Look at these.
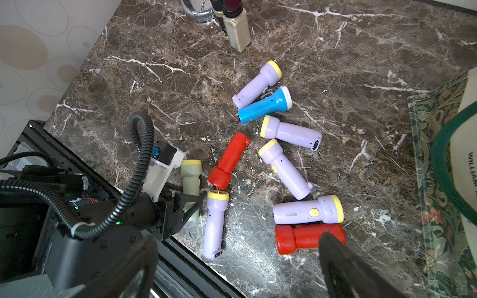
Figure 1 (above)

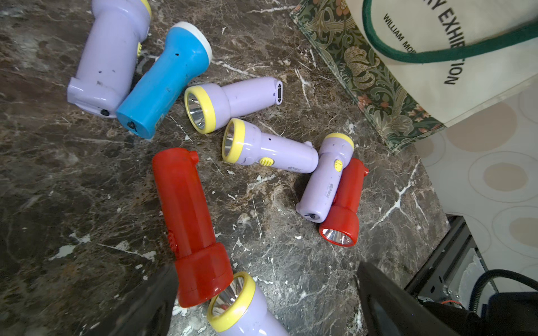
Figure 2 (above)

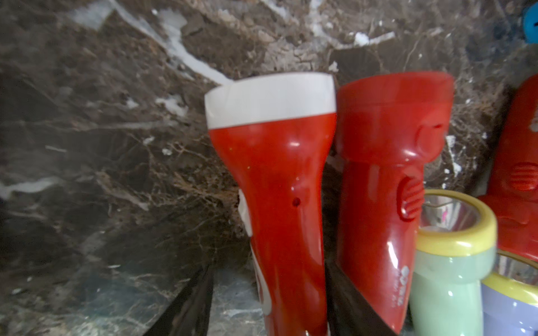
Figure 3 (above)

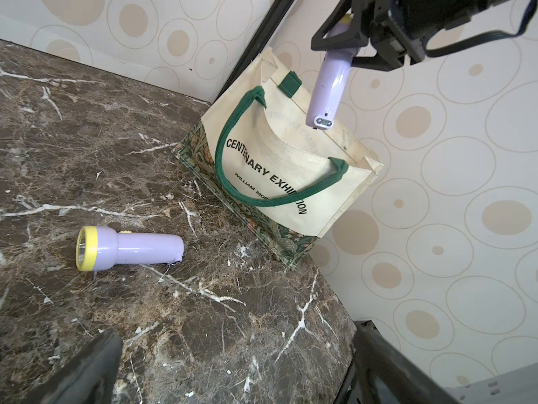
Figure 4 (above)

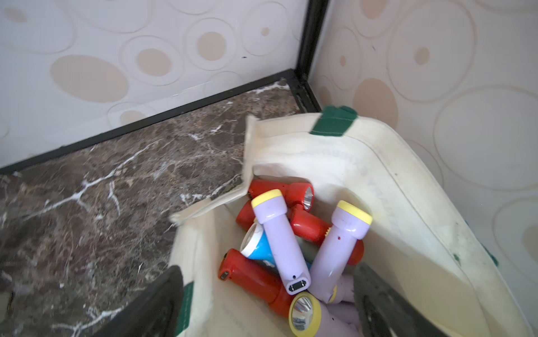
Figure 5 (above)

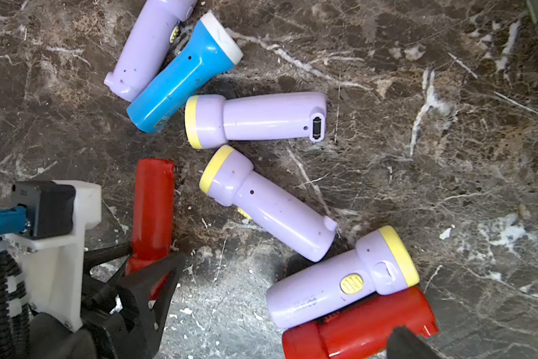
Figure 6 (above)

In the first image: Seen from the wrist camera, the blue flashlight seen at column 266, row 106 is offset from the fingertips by 5.9 cm to the right.
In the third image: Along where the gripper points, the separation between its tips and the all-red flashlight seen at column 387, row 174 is 1.0 cm.
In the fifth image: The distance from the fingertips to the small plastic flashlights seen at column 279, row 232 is 15.3 cm.
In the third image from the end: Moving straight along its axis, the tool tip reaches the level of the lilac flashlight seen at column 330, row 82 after 25.7 cm.
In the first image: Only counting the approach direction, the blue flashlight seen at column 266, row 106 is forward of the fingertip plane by 29.5 cm.
